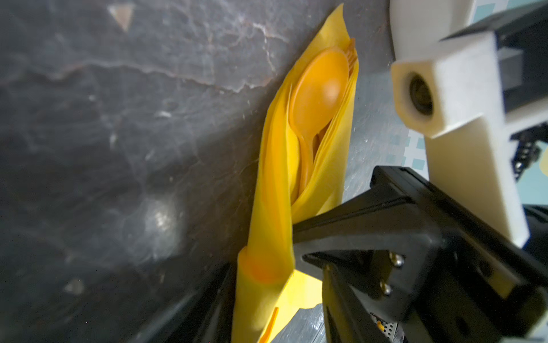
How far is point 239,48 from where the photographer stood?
74mm

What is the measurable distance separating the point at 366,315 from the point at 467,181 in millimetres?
80

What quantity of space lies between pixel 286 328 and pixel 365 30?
0.249 meters

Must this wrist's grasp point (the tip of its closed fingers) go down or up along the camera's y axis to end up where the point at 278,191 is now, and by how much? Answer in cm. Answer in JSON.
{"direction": "up", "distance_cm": 4.0}

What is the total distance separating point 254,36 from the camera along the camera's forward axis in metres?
0.078

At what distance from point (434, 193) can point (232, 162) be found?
4.76 inches

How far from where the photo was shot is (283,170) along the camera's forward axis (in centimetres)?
8.8

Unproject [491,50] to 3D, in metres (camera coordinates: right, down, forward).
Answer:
(0.072, -0.036, 0.064)

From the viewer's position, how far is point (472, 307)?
3.17 inches

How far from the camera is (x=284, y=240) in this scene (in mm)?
85

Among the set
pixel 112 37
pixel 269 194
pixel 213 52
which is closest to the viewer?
pixel 112 37

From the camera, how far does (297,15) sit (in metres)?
0.095

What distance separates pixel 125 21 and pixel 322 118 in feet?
0.302

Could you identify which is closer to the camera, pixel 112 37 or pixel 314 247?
pixel 112 37

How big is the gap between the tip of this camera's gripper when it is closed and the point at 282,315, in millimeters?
63

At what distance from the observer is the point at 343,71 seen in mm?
109

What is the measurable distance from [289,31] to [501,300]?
140 mm

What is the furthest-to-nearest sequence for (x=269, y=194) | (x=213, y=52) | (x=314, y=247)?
(x=314, y=247) > (x=269, y=194) > (x=213, y=52)

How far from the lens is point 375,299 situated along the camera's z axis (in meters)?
0.111

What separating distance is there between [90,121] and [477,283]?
0.495 feet

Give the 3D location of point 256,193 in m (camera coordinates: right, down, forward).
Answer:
(-0.010, 0.012, 0.092)

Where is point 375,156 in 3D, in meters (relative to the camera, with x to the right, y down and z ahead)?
(0.148, -0.013, 0.290)

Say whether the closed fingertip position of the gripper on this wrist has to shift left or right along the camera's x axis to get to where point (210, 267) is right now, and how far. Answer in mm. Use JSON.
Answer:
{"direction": "left", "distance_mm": 30}

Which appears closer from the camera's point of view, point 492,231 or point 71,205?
point 71,205

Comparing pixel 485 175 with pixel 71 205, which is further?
pixel 485 175

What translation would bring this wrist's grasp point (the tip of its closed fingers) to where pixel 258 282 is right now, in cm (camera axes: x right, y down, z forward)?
(-0.8, -0.2, -0.8)

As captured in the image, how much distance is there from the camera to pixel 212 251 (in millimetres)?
85
